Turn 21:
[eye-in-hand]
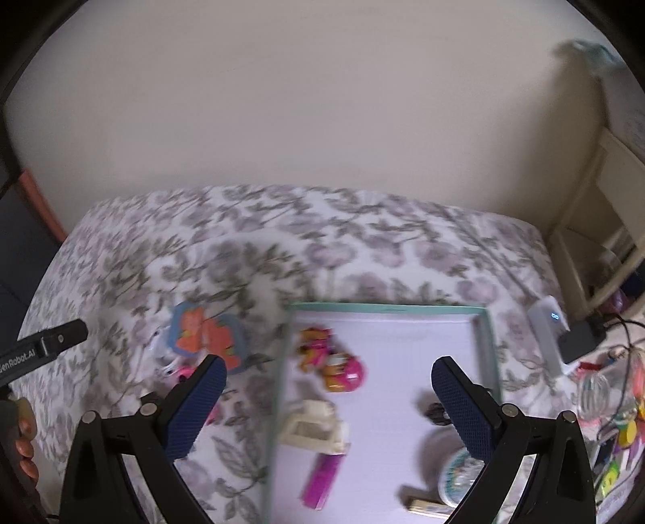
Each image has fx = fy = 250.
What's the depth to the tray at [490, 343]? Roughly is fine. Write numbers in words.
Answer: two hundred thirty-three millimetres
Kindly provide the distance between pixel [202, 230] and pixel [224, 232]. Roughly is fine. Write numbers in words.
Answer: fifty-three millimetres
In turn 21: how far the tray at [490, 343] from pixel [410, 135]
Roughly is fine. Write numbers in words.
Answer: three hundred thirty-one millimetres
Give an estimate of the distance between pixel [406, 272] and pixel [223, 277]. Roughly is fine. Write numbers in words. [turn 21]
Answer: two hundred fifty-one millimetres
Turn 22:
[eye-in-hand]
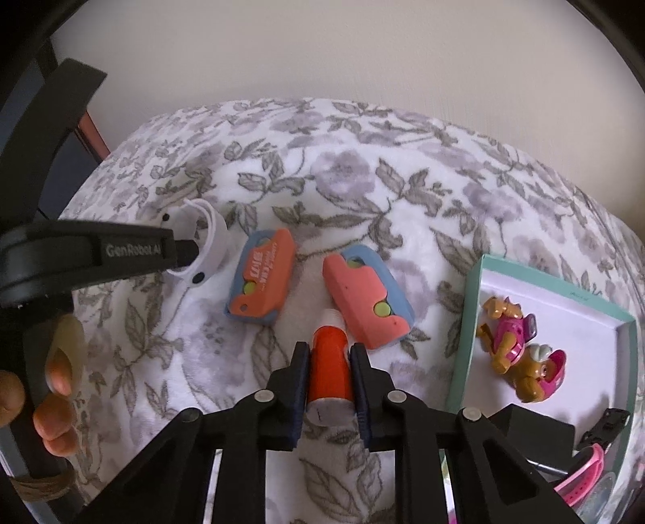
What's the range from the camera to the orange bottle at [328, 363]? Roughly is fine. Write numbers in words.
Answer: one hundred four millimetres
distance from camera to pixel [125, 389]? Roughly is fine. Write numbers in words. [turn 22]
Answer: one hundred fifty-three millimetres
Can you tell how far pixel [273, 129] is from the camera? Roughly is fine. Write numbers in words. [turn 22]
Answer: two hundred ninety-three millimetres
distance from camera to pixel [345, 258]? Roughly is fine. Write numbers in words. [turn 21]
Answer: three hundred thirty-four millimetres
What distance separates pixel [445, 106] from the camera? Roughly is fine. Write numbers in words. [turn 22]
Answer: two hundred sixty-two millimetres
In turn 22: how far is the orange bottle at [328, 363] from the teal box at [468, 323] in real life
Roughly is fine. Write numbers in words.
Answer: ninety-five millimetres
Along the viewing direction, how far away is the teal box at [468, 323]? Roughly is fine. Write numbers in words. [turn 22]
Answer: one hundred thirty-seven millimetres
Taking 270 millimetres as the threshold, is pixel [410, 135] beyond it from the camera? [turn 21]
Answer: yes
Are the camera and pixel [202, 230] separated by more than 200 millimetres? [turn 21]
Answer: yes
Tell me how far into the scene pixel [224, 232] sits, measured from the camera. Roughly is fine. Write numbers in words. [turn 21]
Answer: three hundred seventy-nine millimetres
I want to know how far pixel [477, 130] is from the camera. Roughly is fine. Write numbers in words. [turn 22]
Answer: two hundred sixty-one millimetres
